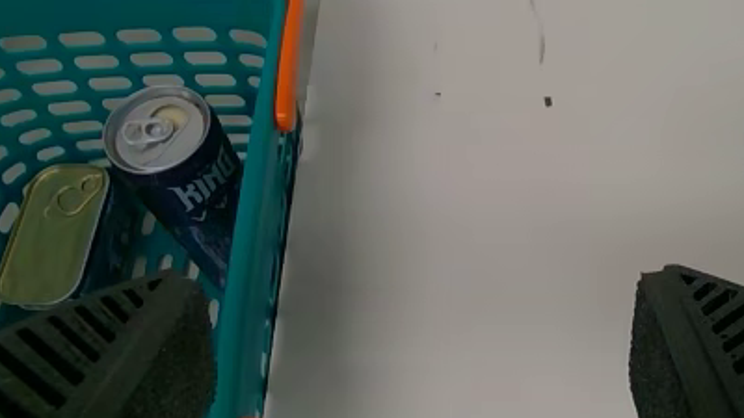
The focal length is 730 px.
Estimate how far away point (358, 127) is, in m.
0.38
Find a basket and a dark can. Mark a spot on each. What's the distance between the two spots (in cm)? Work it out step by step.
Basket: pixel (6, 58), depth ~ 42.9 cm
Dark can: pixel (166, 142), depth ~ 36.3 cm
Gap across the image ~ 13.7 cm
Depth gap = 42.9 - 36.3 = 6.6 cm
Straight-line distance = sqrt(gap across the image**2 + depth gap**2) = sqrt(13.7**2 + 6.6**2) = 15.2 cm
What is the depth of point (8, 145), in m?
0.47
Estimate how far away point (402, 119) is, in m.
0.38
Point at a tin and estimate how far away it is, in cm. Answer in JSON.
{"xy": [71, 233], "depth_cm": 46.3}
